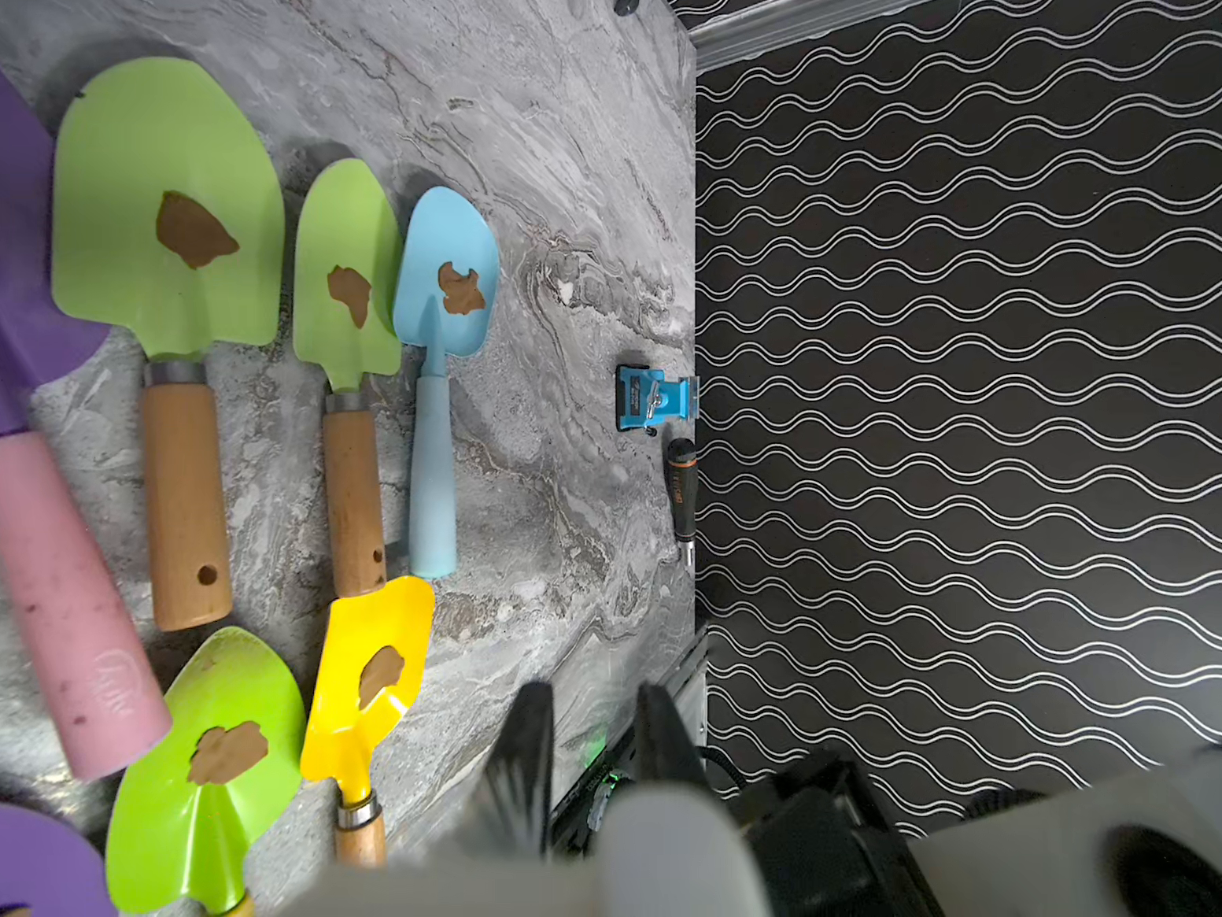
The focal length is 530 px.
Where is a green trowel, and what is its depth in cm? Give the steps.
Position in the image: (166, 183)
Edges: (159, 625), (172, 58)
Apparent size = sqrt((172 - 159)^2 + (625 - 58)^2) = 567 px
Real size: about 18.7 cm
Depth = focal length * real size / apparent size = 530 * 18.7 / 567 = 17.5 cm
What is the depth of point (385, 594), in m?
0.265
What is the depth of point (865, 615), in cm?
64.1
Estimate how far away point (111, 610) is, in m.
0.167
